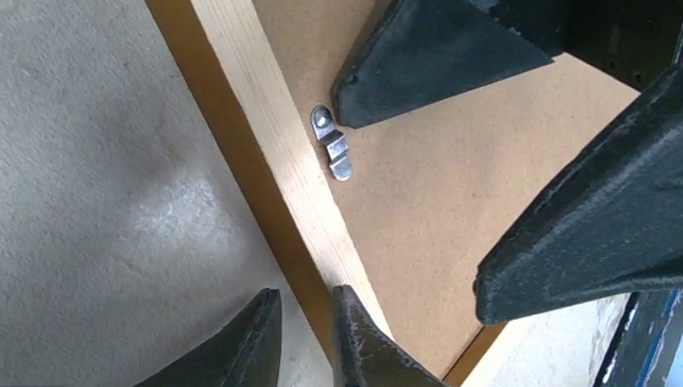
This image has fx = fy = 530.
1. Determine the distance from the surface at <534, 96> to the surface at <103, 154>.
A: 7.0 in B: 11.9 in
A
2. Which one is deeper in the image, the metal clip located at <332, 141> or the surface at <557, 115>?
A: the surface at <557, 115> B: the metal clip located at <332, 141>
A
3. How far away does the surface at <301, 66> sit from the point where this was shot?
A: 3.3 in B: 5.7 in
B
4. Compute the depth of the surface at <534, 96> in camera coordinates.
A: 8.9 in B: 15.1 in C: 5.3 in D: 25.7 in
A
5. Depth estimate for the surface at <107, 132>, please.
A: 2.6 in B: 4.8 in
B
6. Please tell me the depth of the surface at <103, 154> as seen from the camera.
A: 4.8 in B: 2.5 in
A
